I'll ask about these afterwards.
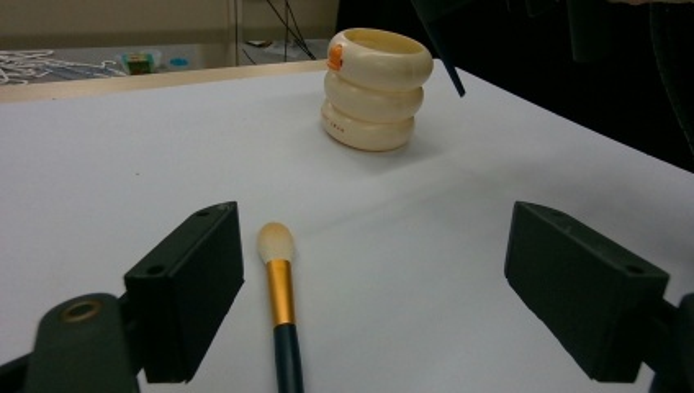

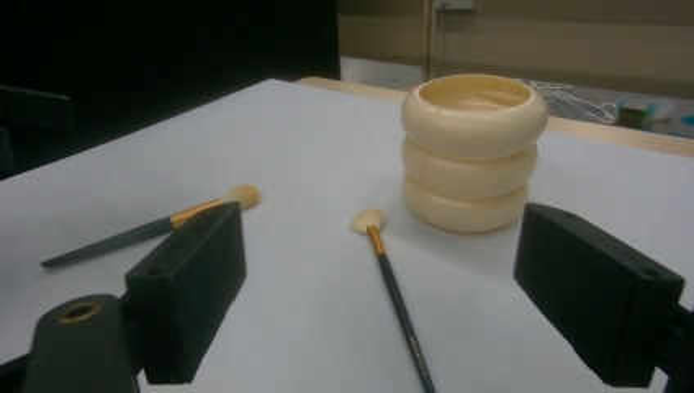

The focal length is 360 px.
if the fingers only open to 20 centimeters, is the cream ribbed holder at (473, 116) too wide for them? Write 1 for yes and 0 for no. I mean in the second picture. 0
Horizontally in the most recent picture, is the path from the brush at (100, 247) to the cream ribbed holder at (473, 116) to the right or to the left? right
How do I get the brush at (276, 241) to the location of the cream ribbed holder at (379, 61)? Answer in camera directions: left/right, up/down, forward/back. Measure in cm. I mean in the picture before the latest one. 7.5 right, 14.7 up, 7.2 forward
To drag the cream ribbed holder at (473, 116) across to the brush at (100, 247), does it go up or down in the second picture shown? down
